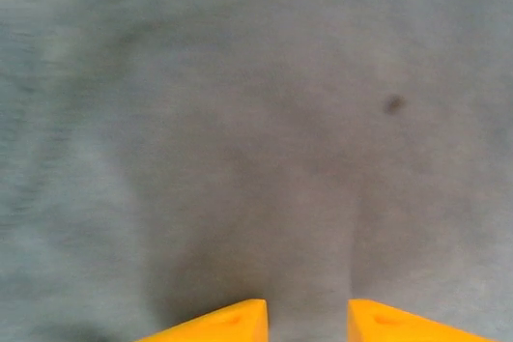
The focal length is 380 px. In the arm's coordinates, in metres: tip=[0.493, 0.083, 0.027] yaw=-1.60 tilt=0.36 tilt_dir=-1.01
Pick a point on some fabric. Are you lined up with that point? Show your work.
Fabric: pixel (309, 136)
Spot straight below the gripper: (301, 310)
Offset right in the image ≈ 0.002 m
Offset up in the image ≈ 0.045 m
Image right, in the arm's axes = (cos(yaw), sin(yaw)) = (cos(-1.60), sin(-1.60)) = (-0.029, -1.000)
Image up, in the arm's axes = (-sin(yaw), cos(yaw)) = (1.000, -0.029)
Move = offset right * image right + offset up * image up = 0.002 * (-0.029, -1.000) + 0.045 * (1.000, -0.029) = (0.045, -0.003) m
New position = tip + move = (0.493, 0.083) + (0.045, -0.003) = (0.538, 0.080) m
Length of the move = sqrt(0.045^2 + (-0.003)^2) = 0.045 m
Lined up (within 0.02 m)? 0.045 >= 0.02, so no
